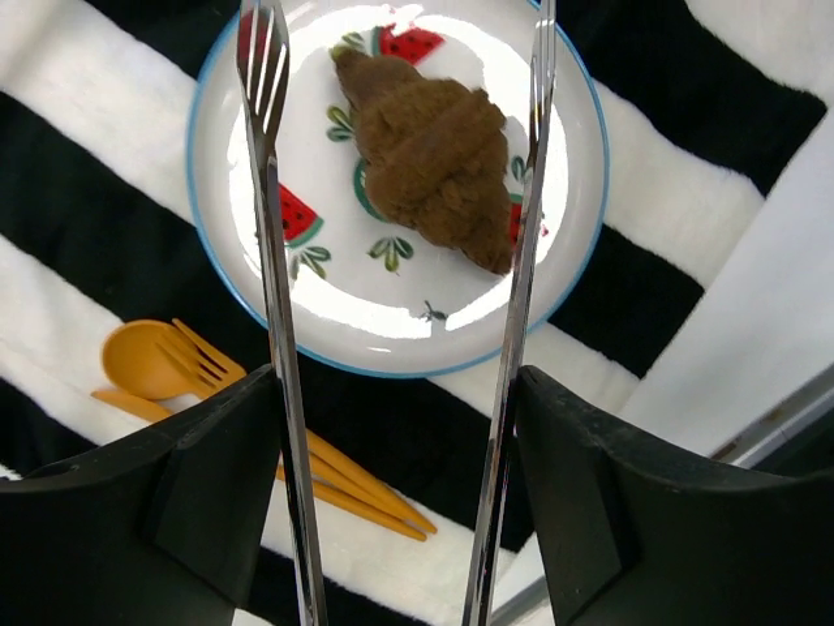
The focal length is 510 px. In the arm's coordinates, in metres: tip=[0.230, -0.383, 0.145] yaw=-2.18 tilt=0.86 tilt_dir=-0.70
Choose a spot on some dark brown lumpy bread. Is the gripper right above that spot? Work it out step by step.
Dark brown lumpy bread: pixel (430, 137)
Spot straight below the gripper: (386, 344)
Error right in the image ≈ 0.018 m
Error up in the image ≈ 0.090 m
Image right, in the arm's axes = (cos(yaw), sin(yaw)) = (cos(-2.18), sin(-2.18)) = (-0.572, -0.820)
Image up, in the arm's axes = (-sin(yaw), cos(yaw)) = (0.820, -0.572)
Move = error right * image right + error up * image up = 0.018 * (-0.572, -0.820) + 0.090 * (0.820, -0.572) = (0.064, -0.066) m
Goal = tip + move = (0.230, -0.383) + (0.064, -0.066) = (0.294, -0.449) m
Distance to move = sqrt(0.064^2 + (-0.066)^2) = 0.092 m
Lined up (within 0.02 m)? 0.092 >= 0.02, so no
